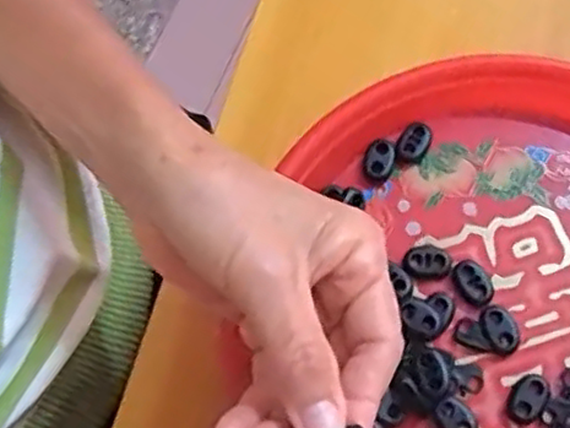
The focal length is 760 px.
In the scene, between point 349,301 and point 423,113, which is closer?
point 349,301

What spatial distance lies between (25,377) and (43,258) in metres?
0.053

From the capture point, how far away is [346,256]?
0.274 metres

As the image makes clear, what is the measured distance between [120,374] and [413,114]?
0.659 feet

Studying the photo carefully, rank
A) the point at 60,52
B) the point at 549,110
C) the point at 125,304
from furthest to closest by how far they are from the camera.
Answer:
the point at 125,304, the point at 549,110, the point at 60,52

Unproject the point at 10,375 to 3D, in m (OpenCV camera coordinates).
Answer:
(-0.117, 0.070, 0.356)

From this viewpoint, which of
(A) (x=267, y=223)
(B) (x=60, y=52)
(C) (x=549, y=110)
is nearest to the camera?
(A) (x=267, y=223)

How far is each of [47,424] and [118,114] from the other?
0.188 metres

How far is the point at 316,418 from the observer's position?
0.254m

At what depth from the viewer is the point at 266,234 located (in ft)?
0.868

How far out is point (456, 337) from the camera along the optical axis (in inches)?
13.14

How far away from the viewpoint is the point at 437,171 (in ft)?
1.177

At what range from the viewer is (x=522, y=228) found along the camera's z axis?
0.345 m

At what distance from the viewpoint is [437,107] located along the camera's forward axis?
0.360 m

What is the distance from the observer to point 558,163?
35.2cm

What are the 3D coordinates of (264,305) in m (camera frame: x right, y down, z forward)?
(-0.006, 0.030, 0.259)

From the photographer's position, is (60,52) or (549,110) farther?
(549,110)

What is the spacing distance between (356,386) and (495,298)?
105mm

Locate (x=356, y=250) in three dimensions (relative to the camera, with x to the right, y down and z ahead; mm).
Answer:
(27, 13, 275)

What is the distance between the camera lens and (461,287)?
0.339 meters

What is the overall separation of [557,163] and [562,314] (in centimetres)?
7.3
